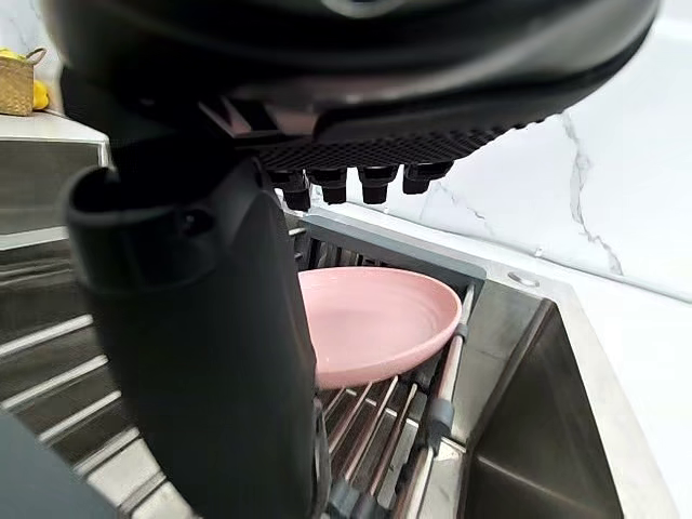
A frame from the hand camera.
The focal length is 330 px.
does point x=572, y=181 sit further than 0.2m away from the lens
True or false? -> true
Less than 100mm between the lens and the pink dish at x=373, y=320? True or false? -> false
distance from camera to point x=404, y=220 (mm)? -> I'd say 495mm.
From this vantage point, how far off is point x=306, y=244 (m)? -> I'd say 0.382m.
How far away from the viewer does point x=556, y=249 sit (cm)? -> 42.2cm from the camera.
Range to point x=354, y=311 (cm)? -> Estimated at 27.9cm.
